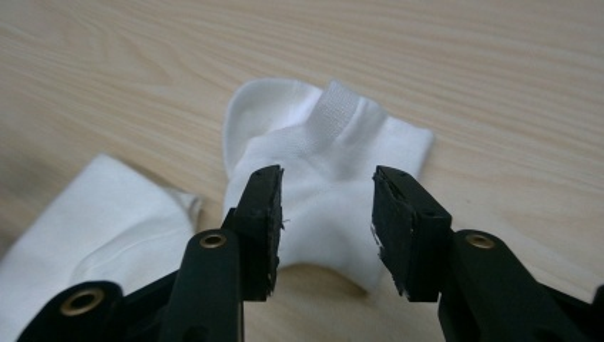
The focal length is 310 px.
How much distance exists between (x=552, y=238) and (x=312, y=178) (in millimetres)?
107

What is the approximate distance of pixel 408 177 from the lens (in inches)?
3.55

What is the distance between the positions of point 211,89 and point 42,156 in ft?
0.341

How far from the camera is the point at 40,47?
22.9cm

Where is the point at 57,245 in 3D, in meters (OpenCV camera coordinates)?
(-0.107, 0.033, 0.134)

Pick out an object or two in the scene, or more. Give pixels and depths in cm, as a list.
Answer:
- folded sock [91, 220]: 13.8 cm
- crumpled sock [328, 164]: 14.6 cm

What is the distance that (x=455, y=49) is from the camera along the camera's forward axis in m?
0.195

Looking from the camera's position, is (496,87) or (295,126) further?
(496,87)

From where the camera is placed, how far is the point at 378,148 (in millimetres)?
145

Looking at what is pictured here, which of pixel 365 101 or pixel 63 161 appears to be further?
pixel 63 161

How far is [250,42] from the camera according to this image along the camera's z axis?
21.2cm

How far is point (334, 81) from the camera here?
13.6cm

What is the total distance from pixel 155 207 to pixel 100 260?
0.029 metres

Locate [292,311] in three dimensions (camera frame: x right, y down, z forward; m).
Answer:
(-0.004, 0.058, 0.127)

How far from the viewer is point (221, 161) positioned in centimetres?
16.6

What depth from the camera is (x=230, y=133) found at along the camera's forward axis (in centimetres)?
15.7

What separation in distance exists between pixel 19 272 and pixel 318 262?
12.8 cm

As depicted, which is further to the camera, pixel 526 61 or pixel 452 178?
pixel 526 61
